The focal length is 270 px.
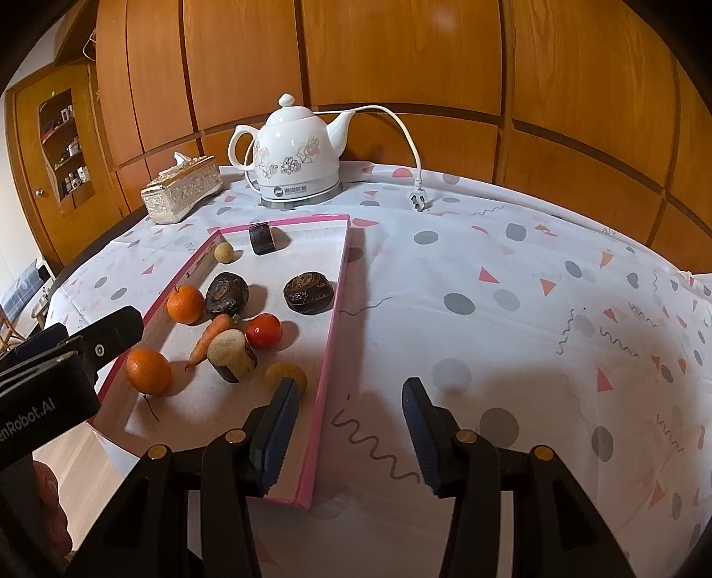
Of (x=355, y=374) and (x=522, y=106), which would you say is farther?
(x=522, y=106)

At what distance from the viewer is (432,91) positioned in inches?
13.37

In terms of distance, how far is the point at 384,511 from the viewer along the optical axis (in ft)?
0.397

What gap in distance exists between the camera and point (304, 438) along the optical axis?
0.154 metres

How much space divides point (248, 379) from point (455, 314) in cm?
17.7

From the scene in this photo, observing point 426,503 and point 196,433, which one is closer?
point 426,503

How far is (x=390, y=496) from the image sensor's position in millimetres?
127

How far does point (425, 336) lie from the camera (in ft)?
0.691

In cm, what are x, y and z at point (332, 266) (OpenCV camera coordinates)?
(-1.8, -4.6, 28.4)

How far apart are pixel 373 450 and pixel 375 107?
48.5cm

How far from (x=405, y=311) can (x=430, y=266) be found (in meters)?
0.075

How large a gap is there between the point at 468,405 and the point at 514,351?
2.72 inches

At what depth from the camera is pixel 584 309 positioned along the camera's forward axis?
0.228 meters

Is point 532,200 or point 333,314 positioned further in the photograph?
point 532,200

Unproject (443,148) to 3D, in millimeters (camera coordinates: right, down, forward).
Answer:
(167, -289, 407)

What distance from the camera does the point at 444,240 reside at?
0.309 meters

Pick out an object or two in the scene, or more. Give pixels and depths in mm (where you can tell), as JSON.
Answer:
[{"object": "small yellow fruit", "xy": [286, 371]}, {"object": "red tomato", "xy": [264, 330], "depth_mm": 196}, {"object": "pink-rimmed tray", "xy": [335, 307], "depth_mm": 201}, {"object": "carrot", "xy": [209, 339], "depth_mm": 202}, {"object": "patterned tablecloth", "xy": [512, 311], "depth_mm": 226}, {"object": "white floral kettle", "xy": [296, 151], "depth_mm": 360}]

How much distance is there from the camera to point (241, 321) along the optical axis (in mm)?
234
